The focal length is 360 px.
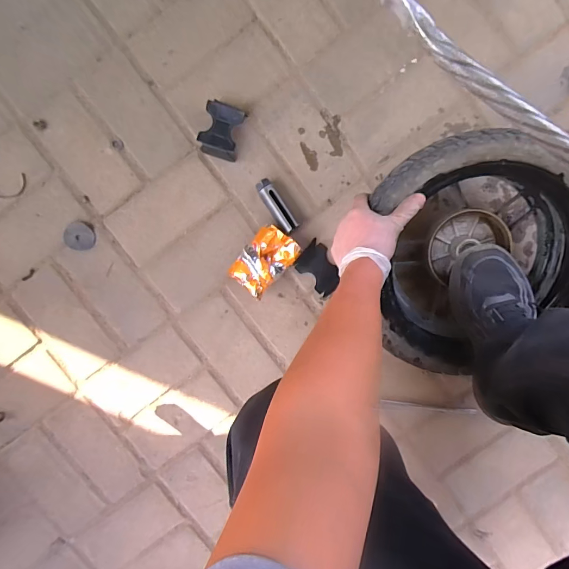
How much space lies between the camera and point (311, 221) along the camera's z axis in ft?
1.937

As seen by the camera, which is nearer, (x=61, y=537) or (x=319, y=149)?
(x=319, y=149)

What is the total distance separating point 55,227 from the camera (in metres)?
0.626

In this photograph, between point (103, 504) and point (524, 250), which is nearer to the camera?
point (524, 250)

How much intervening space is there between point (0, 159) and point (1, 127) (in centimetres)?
5.1

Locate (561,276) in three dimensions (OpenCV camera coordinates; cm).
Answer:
(40.5, -1.2, 48.2)

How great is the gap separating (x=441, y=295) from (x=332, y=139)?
306mm

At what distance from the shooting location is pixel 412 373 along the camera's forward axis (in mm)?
588

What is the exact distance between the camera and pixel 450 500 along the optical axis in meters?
0.587

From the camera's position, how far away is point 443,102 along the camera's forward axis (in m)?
0.560

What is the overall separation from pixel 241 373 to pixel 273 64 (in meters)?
0.508

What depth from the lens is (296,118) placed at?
1.926ft

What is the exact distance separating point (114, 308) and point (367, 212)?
44.4cm

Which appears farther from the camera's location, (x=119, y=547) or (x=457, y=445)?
(x=119, y=547)

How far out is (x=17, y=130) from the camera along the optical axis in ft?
2.068

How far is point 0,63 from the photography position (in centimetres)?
62.1

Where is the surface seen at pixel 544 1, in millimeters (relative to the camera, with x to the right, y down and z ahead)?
(407, -440, 532)

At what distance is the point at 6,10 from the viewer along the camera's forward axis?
0.615 m

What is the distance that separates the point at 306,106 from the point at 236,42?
0.147m

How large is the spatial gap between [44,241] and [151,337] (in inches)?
9.23

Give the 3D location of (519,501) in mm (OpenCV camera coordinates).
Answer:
(420, 388, 582)
